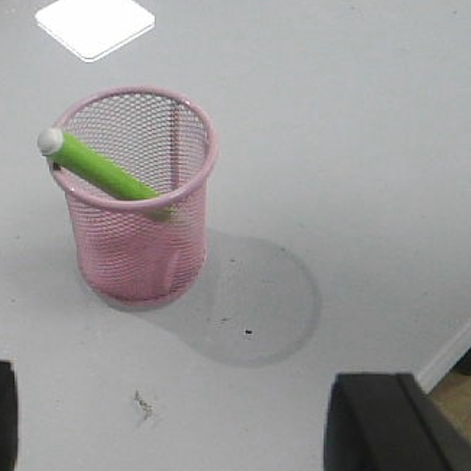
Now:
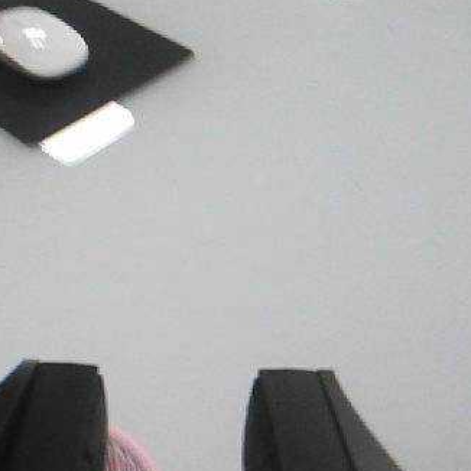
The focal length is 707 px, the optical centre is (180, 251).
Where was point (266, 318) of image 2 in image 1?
[277, 93]
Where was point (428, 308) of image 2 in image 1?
[395, 94]
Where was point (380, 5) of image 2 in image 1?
out of view
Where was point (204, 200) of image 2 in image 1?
[237, 14]
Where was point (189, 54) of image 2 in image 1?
out of view
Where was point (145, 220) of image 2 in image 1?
[191, 25]
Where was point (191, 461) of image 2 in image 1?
[218, 172]
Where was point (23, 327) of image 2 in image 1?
[101, 88]
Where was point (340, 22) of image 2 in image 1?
out of view
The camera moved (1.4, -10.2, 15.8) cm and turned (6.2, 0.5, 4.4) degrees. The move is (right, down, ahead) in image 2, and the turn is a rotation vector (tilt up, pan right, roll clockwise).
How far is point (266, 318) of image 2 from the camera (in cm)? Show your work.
In image 1: (277, 93)
Lens distortion: small
Corrected for the turn = (277, 93) rotated by (-6.2, -0.5, -4.4) degrees = (260, 165)
Disparity in y = 165 − 318 = -153 px
Pixels from centre = 165 − 251 = -86 px
Depth = (focal length × move down − pixels from centre × move ahead) ÷ disparity = (707 × (-10.2) − (-86) × 15.8) ÷ (-153) = (-7211.4 − (-1358.8)) ÷ (-153) = -5852.6 ÷ (-153) = 38.3 cm
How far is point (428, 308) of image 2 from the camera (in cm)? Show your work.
In image 1: (395, 94)
Lens distortion: small
Corrected for the turn = (395, 94) rotated by (-6.2, -0.5, -4.4) degrees = (375, 158)
Disparity in y = 158 − 308 = -150 px
Pixels from centre = 158 − 251 = -93 px
Depth = (focal length × move down − pixels from centre × move ahead) ÷ disparity = (707 × (-10.2) − (-93) × 15.8) ÷ (-150) = (-7211.4 − (-1469.4)) ÷ (-150) = -5742 ÷ (-150) = 38.3 cm
